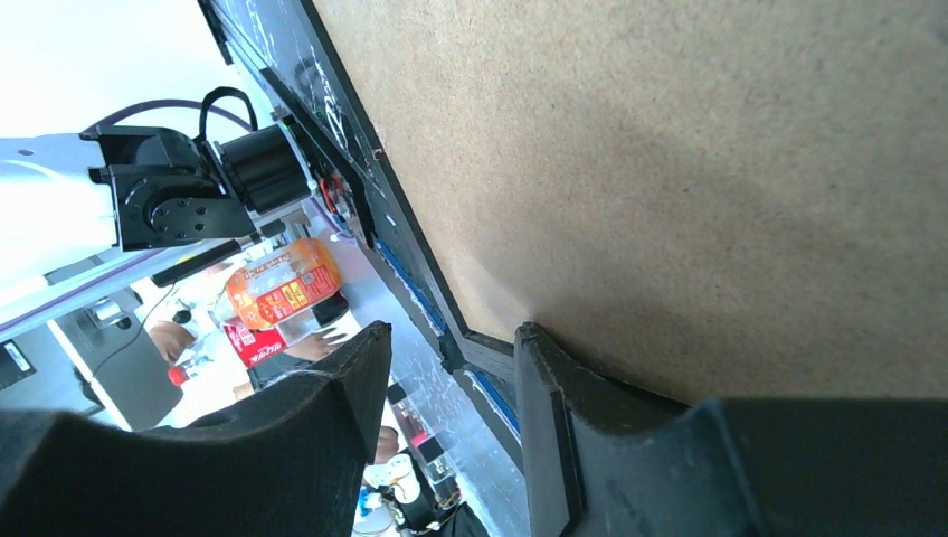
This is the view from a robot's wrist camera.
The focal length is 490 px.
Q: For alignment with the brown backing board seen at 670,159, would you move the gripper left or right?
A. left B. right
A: B
